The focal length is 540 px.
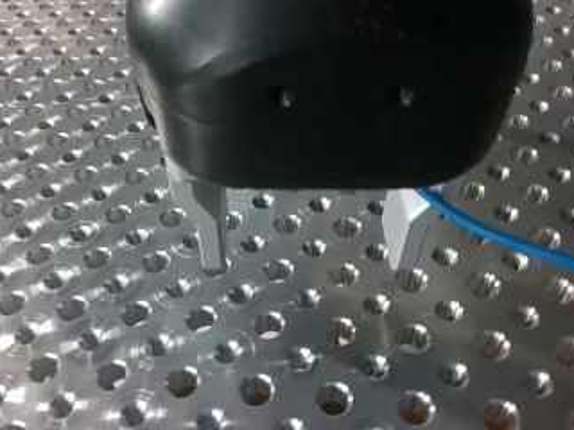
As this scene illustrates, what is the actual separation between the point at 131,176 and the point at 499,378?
14.3 cm

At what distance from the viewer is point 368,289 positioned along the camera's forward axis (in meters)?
0.163

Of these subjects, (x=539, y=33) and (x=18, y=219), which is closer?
(x=18, y=219)

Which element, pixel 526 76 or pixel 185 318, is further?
pixel 526 76

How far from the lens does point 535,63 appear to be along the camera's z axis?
0.240m

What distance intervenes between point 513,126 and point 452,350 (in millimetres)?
104

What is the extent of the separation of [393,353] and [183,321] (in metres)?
0.061

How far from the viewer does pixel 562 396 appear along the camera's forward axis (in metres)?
0.138

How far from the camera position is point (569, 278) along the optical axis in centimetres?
16.2

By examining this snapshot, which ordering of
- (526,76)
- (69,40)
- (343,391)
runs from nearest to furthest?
(343,391) < (526,76) < (69,40)

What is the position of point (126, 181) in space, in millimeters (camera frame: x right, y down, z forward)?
(-61, -13, 205)

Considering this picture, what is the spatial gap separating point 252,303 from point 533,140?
0.123 m

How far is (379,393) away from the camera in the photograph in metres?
0.140

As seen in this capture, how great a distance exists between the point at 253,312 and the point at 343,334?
2.7 cm

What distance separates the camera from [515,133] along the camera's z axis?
209mm

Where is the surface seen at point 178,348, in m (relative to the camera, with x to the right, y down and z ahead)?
(-0.031, 0.038, 0.153)

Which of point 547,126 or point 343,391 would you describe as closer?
point 343,391

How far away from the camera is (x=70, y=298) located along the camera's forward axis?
0.548ft

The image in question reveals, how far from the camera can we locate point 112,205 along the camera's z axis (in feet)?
0.640

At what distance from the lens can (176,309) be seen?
162 mm

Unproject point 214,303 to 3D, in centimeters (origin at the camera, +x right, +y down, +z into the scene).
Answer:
(-2.2, 2.7, 16.3)

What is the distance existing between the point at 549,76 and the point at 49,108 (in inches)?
8.45

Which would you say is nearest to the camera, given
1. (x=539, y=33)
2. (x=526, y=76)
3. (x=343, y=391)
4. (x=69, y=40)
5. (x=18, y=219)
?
(x=343, y=391)
